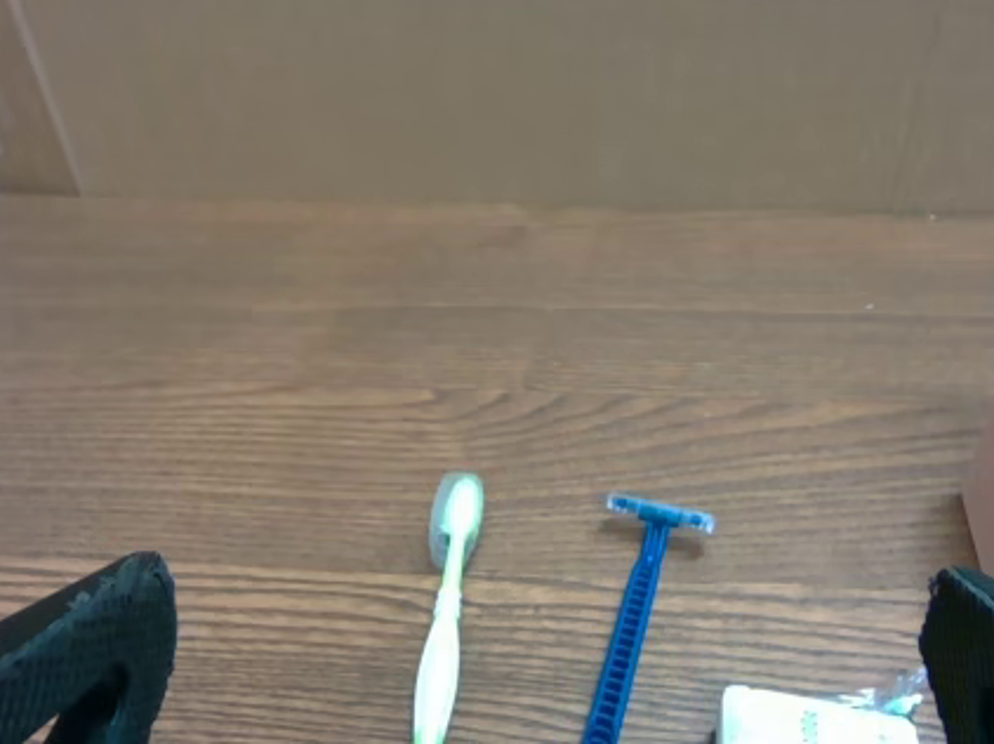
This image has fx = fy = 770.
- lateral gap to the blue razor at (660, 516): 1.7 inches to the right.
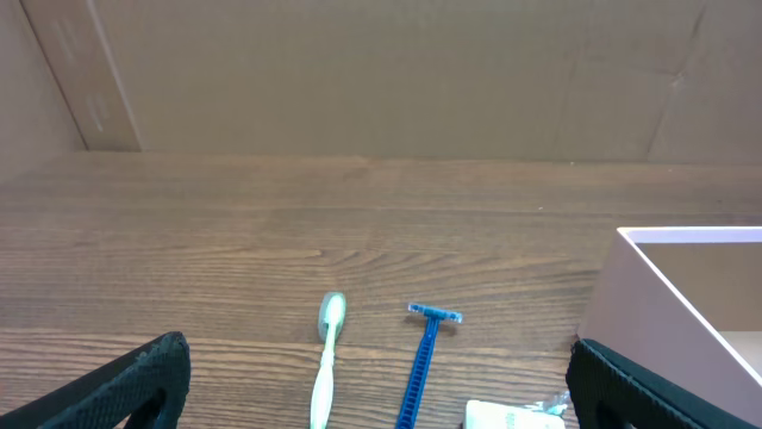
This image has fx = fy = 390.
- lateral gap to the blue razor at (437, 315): 1.7 inches to the right.
